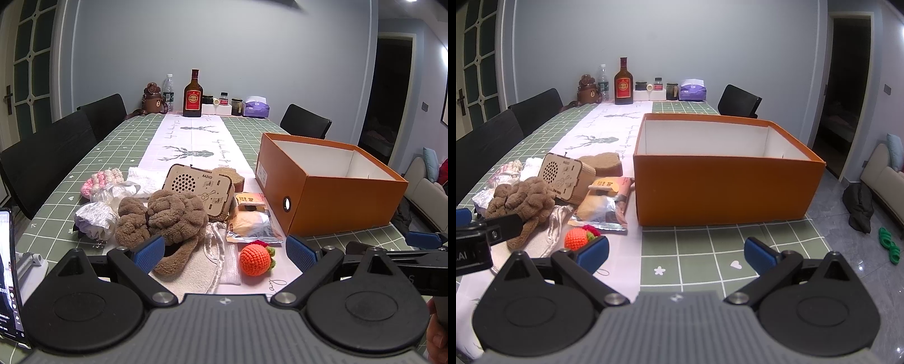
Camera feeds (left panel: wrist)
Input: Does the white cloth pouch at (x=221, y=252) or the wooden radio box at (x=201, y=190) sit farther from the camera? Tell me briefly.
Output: The wooden radio box, by depth.
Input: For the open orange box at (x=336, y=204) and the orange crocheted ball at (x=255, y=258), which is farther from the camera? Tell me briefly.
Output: I'd go with the open orange box.
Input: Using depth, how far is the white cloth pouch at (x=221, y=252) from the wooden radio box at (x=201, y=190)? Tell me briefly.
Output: The distance is about 11.0cm.
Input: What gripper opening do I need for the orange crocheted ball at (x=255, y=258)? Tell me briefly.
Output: Something like 4.1cm.
